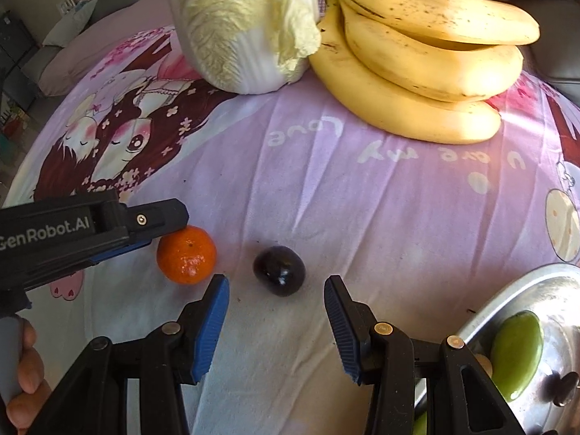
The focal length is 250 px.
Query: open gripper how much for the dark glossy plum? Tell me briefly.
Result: 2.8 cm
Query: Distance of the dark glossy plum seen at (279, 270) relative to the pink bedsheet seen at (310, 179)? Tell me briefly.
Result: Just about 6.6 cm.
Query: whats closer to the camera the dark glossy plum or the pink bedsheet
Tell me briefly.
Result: The dark glossy plum, by the look of it.
